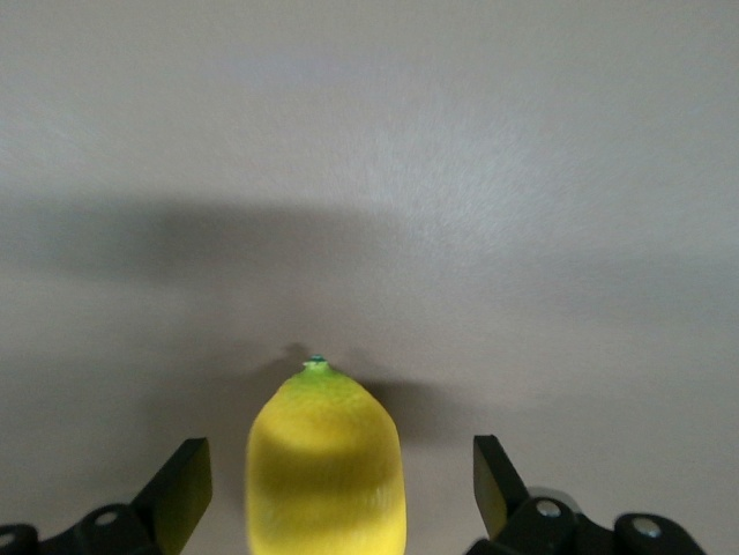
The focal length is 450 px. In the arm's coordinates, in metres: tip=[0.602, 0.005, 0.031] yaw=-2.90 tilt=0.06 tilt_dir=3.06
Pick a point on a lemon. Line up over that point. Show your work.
Lemon: pixel (325, 467)
Where the gripper would land: (342, 442)
Error right in the picture ≈ -0.005 m
Error up in the picture ≈ 0.004 m
Picture right, in the arm's axes = (cos(yaw), sin(yaw)) = (cos(-2.90), sin(-2.90)) = (-0.971, -0.239)
Picture up, in the arm's axes = (-sin(yaw), cos(yaw)) = (0.239, -0.971)
Move = error right * picture right + error up * picture up = -0.005 * (-0.971, -0.239) + 0.004 * (0.239, -0.971) = (0.006, -0.003) m
Target = tip + move = (0.602, 0.005) + (0.006, -0.003) = (0.608, 0.002) m
Distance to move = sqrt(0.006^2 + (-0.003)^2) = 0.007 m
Lined up to begin with (within 0.02 m)? 0.007 < 0.02, so yes
